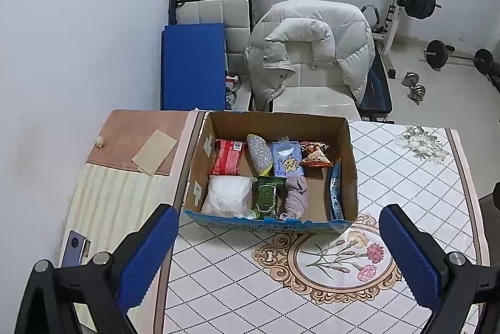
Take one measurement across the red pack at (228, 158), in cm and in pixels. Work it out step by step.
Actual size ≈ 5.9 cm
Opposite edges: (216, 156), (240, 161)
Apparent size = sqrt((240 - 216)^2 + (161 - 156)^2) = 25 px
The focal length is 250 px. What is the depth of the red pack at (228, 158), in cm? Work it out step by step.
Depth = focal length * actual size / apparent size = 250 * 5.9 / 25 = 59.0 cm
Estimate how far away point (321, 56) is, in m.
1.066
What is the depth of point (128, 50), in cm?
75.7
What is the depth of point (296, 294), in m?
0.434
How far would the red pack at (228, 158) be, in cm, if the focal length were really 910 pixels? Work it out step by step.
Depth = focal length * actual size / apparent size = 910 * 5.9 / 25 = 214.8 cm
